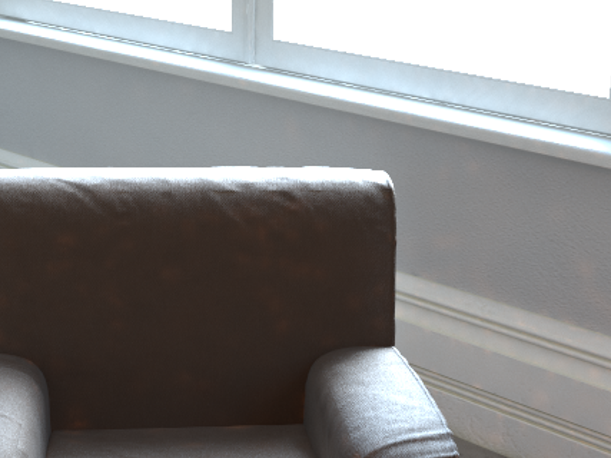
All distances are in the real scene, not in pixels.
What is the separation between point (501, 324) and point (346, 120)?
0.64m

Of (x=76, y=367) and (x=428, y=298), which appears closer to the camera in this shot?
(x=76, y=367)

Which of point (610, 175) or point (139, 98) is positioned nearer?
point (610, 175)

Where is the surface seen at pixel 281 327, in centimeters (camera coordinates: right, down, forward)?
(-4, 18, 226)

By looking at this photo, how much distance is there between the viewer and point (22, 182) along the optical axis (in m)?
2.21

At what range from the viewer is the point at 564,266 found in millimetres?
2820

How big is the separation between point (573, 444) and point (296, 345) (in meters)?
0.89

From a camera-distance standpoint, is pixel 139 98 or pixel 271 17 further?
pixel 139 98

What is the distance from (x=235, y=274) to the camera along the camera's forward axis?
7.32 feet

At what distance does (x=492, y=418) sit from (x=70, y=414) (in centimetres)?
114

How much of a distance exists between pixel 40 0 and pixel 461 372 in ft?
6.01

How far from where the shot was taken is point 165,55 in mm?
3532

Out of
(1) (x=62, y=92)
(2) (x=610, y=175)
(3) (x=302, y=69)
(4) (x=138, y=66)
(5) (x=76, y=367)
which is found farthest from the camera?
(1) (x=62, y=92)

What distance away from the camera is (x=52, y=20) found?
3923 millimetres

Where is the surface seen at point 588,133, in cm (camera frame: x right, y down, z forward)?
(61, -20, 276)

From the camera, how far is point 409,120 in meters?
2.94

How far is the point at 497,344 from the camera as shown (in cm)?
295

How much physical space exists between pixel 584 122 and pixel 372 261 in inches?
29.1

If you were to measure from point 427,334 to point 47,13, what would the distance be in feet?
5.46

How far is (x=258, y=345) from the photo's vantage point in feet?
7.40

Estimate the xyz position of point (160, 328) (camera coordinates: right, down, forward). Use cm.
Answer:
(-25, 18, 222)

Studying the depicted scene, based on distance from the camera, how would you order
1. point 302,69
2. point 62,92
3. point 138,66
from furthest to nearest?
point 62,92
point 138,66
point 302,69

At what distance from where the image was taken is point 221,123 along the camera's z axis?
11.4 ft
